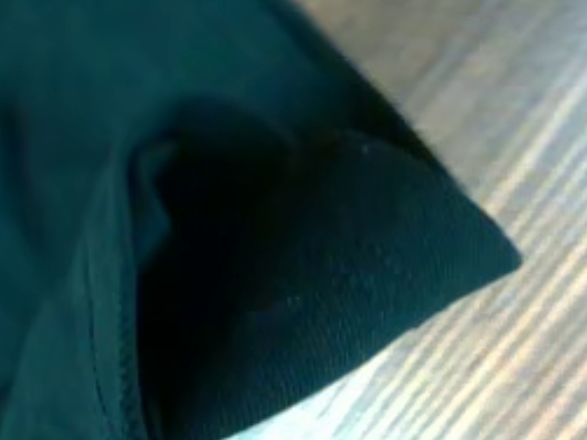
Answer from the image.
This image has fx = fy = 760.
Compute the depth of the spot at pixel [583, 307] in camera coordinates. 23.8 cm
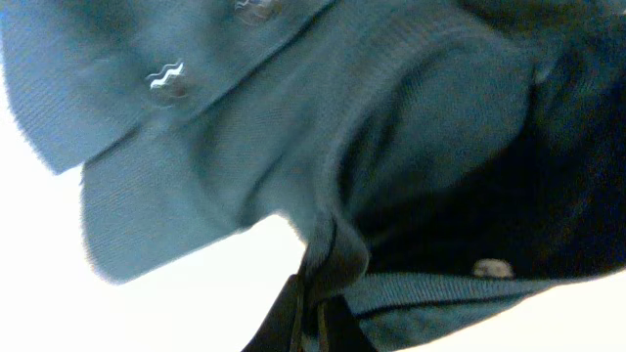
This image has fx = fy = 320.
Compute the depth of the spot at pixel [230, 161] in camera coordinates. 12.1 cm
